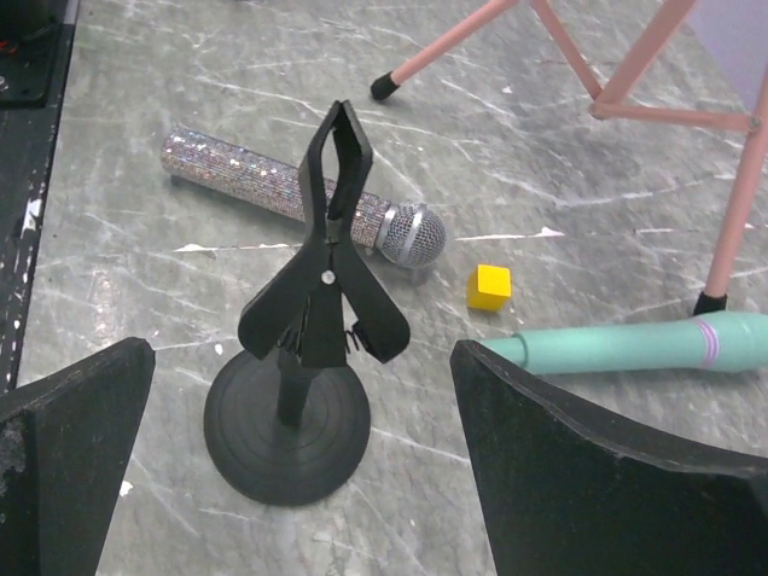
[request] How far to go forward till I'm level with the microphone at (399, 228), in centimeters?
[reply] approximately 19.9 centimeters
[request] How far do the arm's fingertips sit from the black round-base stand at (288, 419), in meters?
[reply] approximately 0.197 meters
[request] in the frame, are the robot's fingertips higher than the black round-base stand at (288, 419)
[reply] yes
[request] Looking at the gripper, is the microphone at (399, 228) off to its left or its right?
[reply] right
